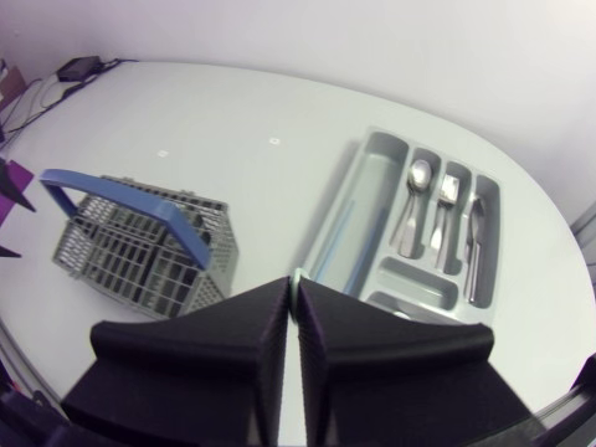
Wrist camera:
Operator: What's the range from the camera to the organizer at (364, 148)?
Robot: That's 46.2 centimetres.
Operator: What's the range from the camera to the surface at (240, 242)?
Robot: That's 42.3 centimetres.
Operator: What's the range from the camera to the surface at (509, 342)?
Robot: That's 33.2 centimetres.
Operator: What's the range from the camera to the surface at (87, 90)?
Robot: That's 70.2 centimetres.
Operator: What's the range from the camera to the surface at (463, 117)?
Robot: That's 60.1 centimetres.
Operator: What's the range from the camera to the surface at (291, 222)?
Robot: That's 44.4 centimetres.
